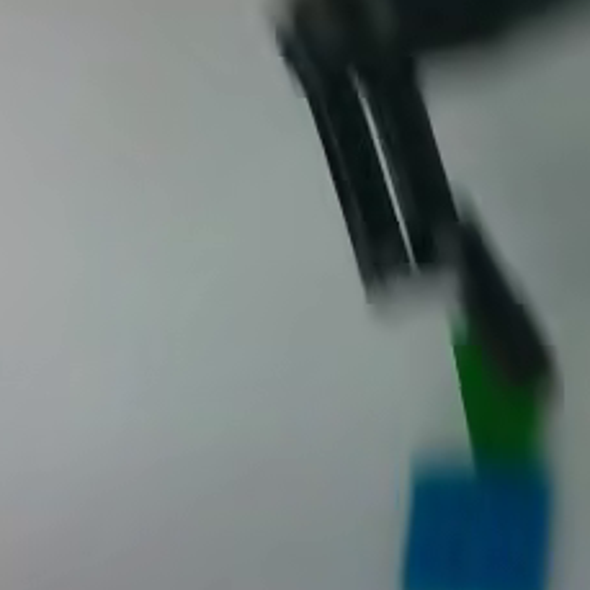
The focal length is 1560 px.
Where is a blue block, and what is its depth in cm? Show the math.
Position in the image: (477, 547)
Edges: (411, 535), (547, 545)
Span in the image = √((547 - 411)² + (545 - 535)²) = 136 px
True span ≈ 3.0 cm
Depth = focal length · true span / span in the image = 1560 · 3.0 / 136 = 34.4 cm
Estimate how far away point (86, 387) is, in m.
0.379
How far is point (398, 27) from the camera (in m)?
0.234
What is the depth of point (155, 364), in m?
0.378
